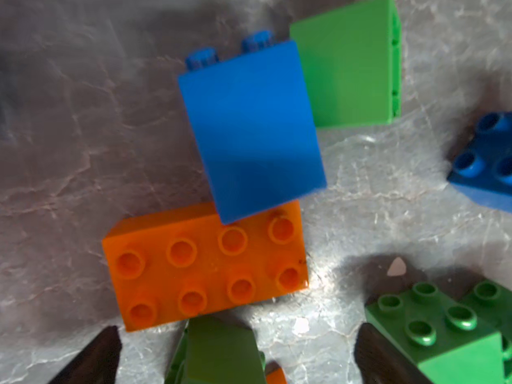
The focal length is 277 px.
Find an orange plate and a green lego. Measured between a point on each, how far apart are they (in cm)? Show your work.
Orange plate: pixel (205, 263), depth ≈ 8.9 cm
Green lego: pixel (217, 373), depth ≈ 9.1 cm
Difference in the image plane ≈ 3.5 cm
Depth difference = 9.1 − 8.9 = 0.2 cm
Straight-line distance = √(difference in the image plane² + depth difference²) = √(3.5² + 0.2²) = 3.5 cm
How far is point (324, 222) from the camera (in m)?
0.115
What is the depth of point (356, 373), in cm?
12.9
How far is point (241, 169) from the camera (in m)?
0.075
